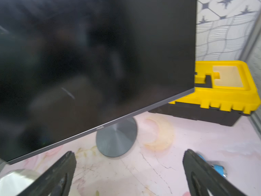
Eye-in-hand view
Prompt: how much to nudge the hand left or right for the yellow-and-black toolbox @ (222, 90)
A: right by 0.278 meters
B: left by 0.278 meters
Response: A

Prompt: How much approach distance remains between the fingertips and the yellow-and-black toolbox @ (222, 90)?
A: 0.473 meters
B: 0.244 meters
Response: B

